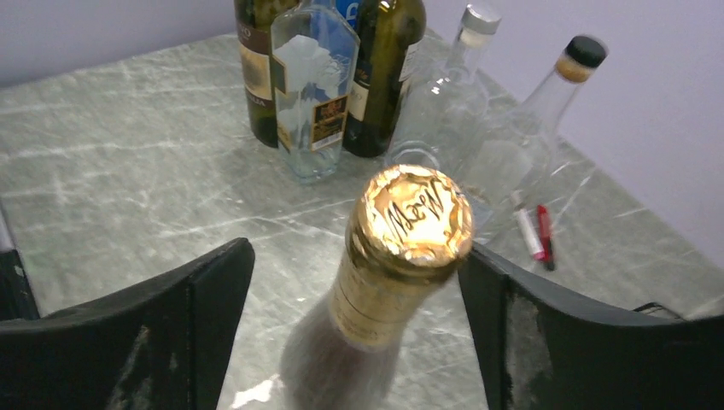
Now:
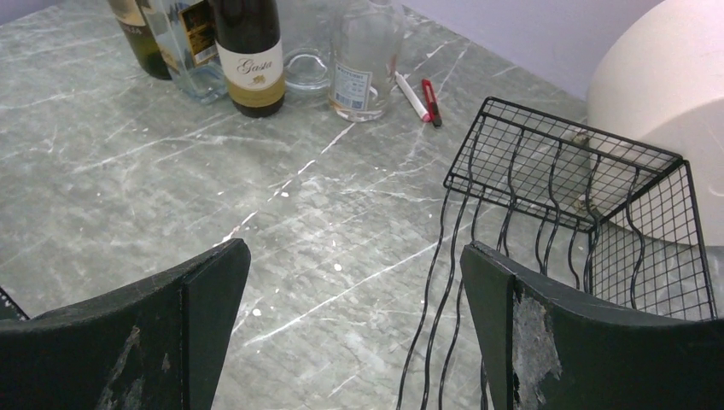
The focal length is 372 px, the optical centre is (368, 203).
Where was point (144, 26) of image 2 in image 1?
[270, 101]
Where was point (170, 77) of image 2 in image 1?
[277, 146]
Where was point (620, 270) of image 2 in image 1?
out of view
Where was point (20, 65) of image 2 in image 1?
[141, 102]
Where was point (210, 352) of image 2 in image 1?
on the gripper
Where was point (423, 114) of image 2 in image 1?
[536, 250]
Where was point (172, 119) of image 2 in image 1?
[269, 195]
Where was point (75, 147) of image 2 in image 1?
[168, 206]
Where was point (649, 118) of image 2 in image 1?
out of view
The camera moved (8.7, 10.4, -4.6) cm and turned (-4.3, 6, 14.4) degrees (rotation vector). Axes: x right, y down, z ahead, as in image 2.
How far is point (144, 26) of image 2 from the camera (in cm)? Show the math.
Same point in image 1: (270, 101)
Lens distortion: small
Corrected for the turn = (270, 101) rotated by (4.3, -6, -14.4) degrees = (197, 101)
Parallax in y = 101 - 26 = 75 px
Pixels from centre = 101 - 203 = -102 px
Depth = (focal length × move down - pixels from centre × move ahead) / parallax = (372 × 10.4 - (-102) × (-4.6)) / 75 = (3868.8 - 469.2) / 75 = 3399.6 / 75 = 45.3 cm
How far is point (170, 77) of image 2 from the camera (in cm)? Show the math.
Same point in image 1: (277, 146)
Lens distortion: small
Corrected for the turn = (277, 146) rotated by (4.3, -6, -14.4) degrees = (218, 146)
Parallax in y = 146 - 77 = 69 px
Pixels from centre = 146 - 203 = -57 px
Depth = (focal length × move down - pixels from centre × move ahead) / parallax = (372 × 10.4 - (-57) × (-4.6)) / 69 = (3868.8 - 262.2) / 69 = 3606.6 / 69 = 52.3 cm
